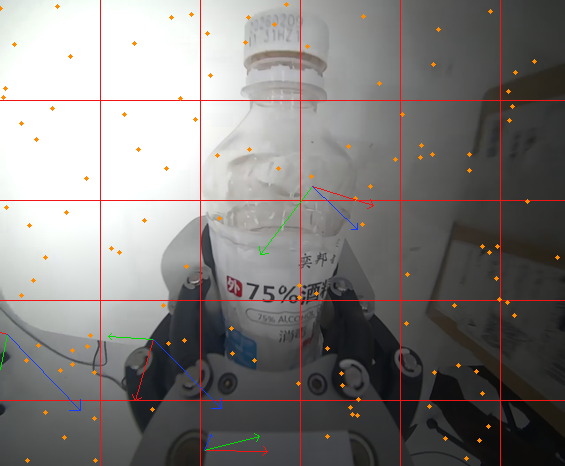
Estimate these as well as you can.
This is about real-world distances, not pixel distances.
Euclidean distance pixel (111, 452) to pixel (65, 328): 158.7 centimetres
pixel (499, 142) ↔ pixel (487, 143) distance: 1.2 centimetres
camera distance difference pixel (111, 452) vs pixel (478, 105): 87.4 centimetres
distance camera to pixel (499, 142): 16.4 centimetres
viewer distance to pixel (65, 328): 21.3 centimetres
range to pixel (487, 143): 17.5 centimetres
